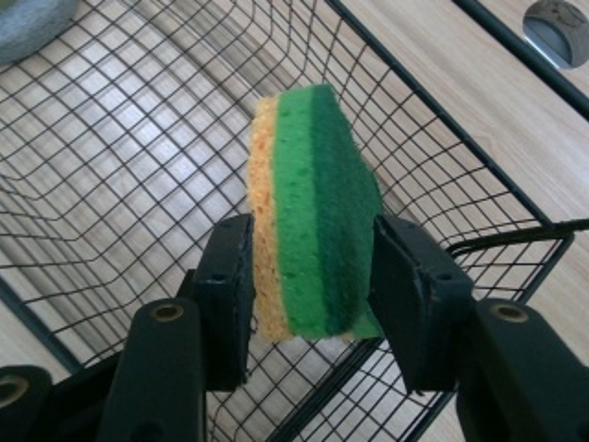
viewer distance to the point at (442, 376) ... 3.1 inches.
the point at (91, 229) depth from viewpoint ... 7.4 inches.
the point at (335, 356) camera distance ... 7.7 inches.
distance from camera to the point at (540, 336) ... 2.6 inches.
